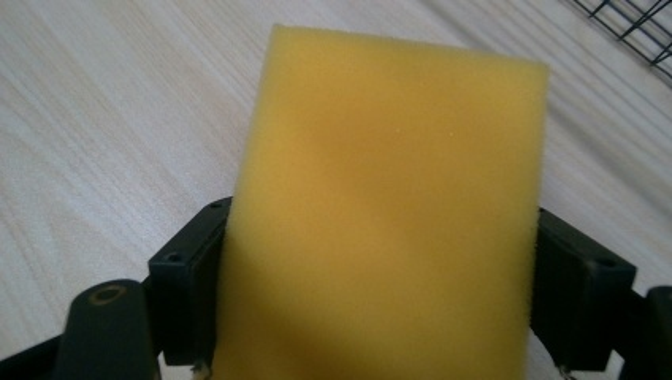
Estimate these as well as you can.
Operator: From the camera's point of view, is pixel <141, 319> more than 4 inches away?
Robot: No
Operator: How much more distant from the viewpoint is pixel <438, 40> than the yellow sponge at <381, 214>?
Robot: 2.0 inches
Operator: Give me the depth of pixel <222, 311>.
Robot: 2.9 inches
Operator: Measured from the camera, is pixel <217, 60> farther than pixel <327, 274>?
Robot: Yes
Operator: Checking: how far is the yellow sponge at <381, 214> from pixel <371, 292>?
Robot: 0.6 inches
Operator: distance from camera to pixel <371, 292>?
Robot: 2.8 inches
